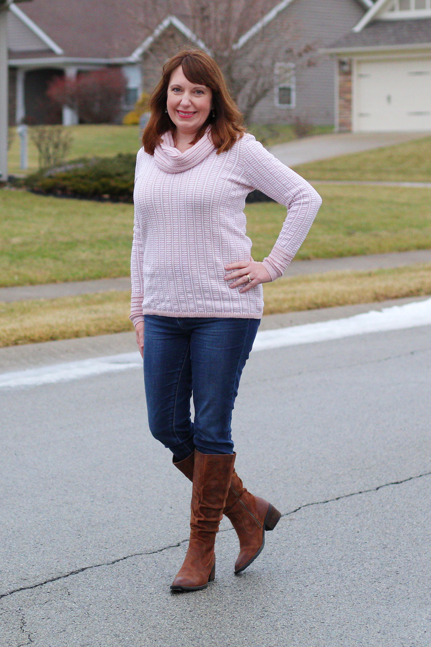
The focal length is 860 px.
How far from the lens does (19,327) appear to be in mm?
7602

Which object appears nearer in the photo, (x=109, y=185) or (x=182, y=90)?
(x=182, y=90)

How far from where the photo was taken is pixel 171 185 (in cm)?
321

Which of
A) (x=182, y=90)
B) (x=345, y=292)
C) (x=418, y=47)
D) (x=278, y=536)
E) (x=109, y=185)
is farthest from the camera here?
(x=418, y=47)

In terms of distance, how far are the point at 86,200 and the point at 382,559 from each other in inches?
563

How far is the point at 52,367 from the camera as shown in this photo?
22.1 ft

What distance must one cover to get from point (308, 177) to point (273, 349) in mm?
15277

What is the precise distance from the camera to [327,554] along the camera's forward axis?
375cm

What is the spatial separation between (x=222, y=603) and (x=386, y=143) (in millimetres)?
27062

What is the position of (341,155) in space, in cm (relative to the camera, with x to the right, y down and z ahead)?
(385, -515, 2644)

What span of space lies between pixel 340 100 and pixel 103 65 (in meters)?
12.8

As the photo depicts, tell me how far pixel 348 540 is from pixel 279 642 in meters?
0.94

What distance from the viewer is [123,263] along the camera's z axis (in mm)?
11406

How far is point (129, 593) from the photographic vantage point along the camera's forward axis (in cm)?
336

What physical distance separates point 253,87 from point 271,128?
16.8ft

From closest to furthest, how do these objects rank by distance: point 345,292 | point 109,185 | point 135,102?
point 345,292 → point 109,185 → point 135,102

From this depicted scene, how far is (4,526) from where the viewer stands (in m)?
3.94

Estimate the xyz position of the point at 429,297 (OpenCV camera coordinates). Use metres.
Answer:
(2.43, -0.29, 9.81)

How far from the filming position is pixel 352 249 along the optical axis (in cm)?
1308

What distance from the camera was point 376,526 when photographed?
403 cm

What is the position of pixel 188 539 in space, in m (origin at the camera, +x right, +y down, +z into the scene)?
(-0.12, 0.97, 3.87)

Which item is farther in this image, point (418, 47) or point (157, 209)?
point (418, 47)

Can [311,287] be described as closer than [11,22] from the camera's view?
Yes
